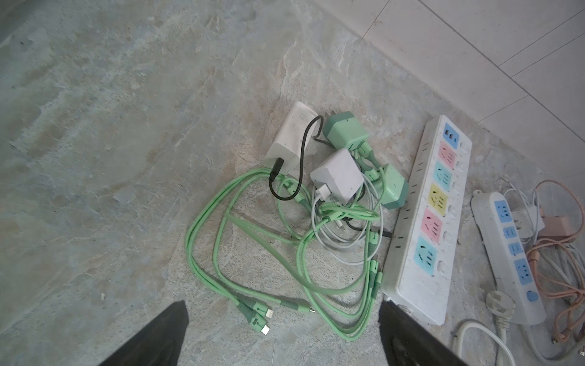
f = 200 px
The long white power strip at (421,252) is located 9.4 inches from the end effector's fingertips.
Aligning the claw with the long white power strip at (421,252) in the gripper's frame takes 7.0 inches right and 3.5 inches down.
